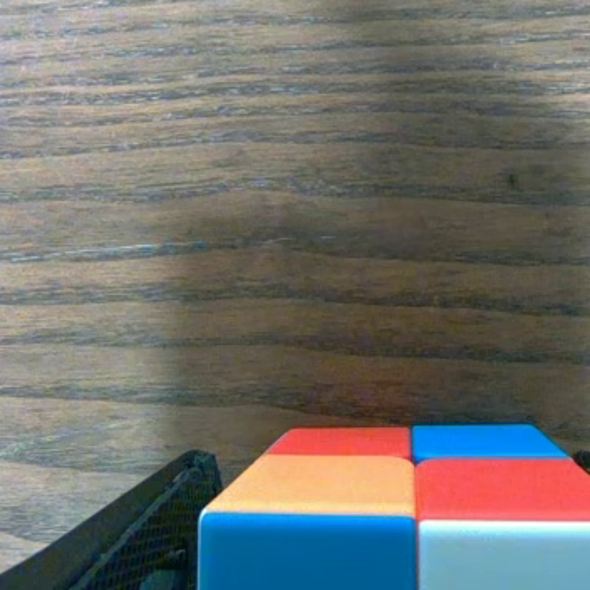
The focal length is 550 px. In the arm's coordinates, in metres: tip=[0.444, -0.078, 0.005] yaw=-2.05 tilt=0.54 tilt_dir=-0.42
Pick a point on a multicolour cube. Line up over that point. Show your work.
Multicolour cube: pixel (418, 496)
Going straight down, the gripper lands at: (373, 482)
Error right in the picture ≈ 0.006 m
Error up in the picture ≈ 0.005 m, after correcting for the viewing angle (in raw pixels, the point is below the landing spot)
Picture right, in the arm's axes = (cos(yaw), sin(yaw)) = (cos(-2.05), sin(-2.05)) = (-0.461, -0.887)
Picture up, in the arm's axes = (-sin(yaw), cos(yaw)) = (0.887, -0.461)
Move = error right * picture right + error up * picture up = 0.006 * (-0.461, -0.887) + 0.005 * (0.887, -0.461) = (0.002, -0.008) m
Target = tip + move = (0.444, -0.078) + (0.002, -0.008) = (0.446, -0.086) m
Distance to move = sqrt(0.002^2 + (-0.008)^2) = 0.008 m
Lined up before moving (within 0.02 m)? 0.008 < 0.02, so yes
